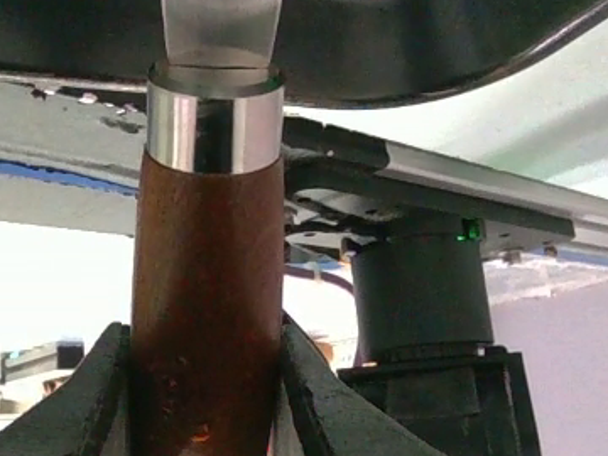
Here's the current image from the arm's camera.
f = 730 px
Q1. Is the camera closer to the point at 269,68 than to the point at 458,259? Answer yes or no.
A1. Yes

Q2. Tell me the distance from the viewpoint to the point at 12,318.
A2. 0.526 metres

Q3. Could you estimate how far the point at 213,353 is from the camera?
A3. 0.114 metres

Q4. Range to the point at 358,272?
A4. 0.363 metres

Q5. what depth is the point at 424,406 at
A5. 0.311 metres

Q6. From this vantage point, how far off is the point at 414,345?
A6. 0.338 metres

